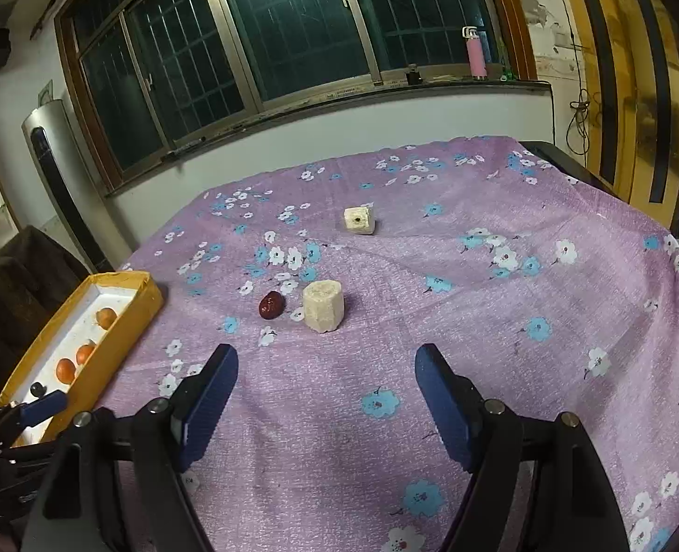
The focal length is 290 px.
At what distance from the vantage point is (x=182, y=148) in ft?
4.09

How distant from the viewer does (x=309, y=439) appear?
0.511 feet

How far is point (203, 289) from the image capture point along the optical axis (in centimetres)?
32.2

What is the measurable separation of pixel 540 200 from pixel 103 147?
229.4 cm

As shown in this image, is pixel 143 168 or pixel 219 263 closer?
pixel 219 263

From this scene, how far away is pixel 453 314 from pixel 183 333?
0.26 metres

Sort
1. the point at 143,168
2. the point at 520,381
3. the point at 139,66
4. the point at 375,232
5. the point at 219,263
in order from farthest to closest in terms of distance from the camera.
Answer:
the point at 143,168
the point at 139,66
the point at 219,263
the point at 375,232
the point at 520,381

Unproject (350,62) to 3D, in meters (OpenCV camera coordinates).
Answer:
(0.061, -0.945, 1.019)

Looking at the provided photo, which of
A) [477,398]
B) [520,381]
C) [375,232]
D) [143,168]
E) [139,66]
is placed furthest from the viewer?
[143,168]

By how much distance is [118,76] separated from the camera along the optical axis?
112.9 centimetres

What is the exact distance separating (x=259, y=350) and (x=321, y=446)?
9.8cm

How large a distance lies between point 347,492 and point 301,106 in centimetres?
128.6

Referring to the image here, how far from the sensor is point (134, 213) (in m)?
1.59

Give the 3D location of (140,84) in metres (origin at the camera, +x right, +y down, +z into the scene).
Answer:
(-1.132, -1.114, 1.078)

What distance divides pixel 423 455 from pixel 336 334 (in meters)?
0.11

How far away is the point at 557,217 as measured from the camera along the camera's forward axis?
220 mm

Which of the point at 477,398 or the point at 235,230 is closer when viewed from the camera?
the point at 477,398

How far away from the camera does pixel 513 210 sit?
0.27m

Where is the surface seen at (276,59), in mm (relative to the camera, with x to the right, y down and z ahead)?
(-287, -1037, 1067)

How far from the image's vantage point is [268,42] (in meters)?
1.00

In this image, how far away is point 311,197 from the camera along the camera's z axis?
46.0 centimetres

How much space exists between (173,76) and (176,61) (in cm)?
9.8

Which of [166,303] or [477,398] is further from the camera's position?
[166,303]
